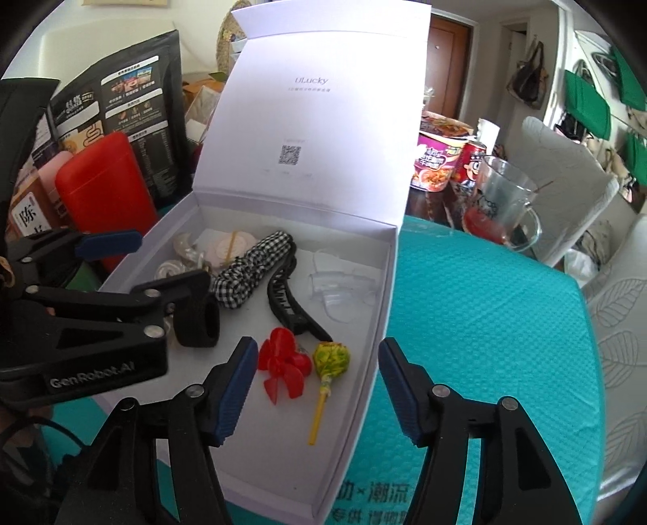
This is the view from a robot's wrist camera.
Q: which is nearer, the red propeller seen at (283,364) or the checked scrunchie seen at (251,271)
A: the red propeller
Q: is the surface at (114,274) closer than 20 in to the camera
Yes or no?
A: yes
Q: Camera distance of the noodle cup seen at (435,162)?
A: 12.6 in
